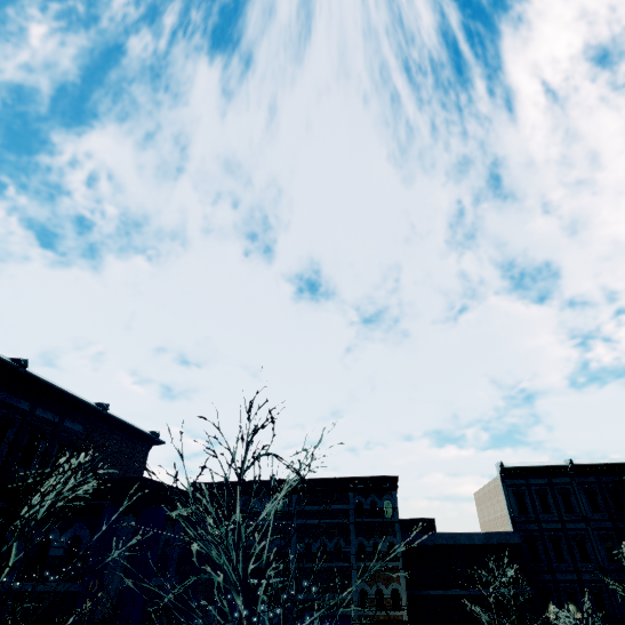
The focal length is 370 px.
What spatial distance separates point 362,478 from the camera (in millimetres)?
25247

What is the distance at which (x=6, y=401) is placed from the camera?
14840 mm

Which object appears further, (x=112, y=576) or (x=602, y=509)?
(x=602, y=509)

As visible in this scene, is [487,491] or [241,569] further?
[487,491]

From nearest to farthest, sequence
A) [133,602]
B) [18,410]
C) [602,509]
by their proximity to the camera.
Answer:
[133,602]
[18,410]
[602,509]

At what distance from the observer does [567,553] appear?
2346 centimetres

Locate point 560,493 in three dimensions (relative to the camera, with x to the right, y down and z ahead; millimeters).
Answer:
(18524, 13488, 25522)

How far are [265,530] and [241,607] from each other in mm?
21773

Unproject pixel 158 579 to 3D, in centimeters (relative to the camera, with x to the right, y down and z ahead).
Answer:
(-496, 873, 1179)

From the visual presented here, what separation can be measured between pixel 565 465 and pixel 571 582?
7.44 m

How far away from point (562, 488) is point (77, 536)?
30205mm

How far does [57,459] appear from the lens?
55.6 ft

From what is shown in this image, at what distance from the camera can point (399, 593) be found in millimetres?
21454

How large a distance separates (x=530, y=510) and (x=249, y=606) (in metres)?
27.8

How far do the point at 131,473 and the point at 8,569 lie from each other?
14946mm

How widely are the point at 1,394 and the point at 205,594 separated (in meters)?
11.3

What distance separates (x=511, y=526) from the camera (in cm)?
2487

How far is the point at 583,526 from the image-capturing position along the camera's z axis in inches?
946

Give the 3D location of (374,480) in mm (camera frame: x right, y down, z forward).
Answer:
(4489, 12026, 25237)

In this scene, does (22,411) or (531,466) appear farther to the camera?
(531,466)

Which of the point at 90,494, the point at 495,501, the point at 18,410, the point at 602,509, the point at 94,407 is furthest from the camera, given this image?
the point at 495,501

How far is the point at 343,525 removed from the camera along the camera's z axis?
24016 millimetres

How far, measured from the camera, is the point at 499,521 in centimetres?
3013
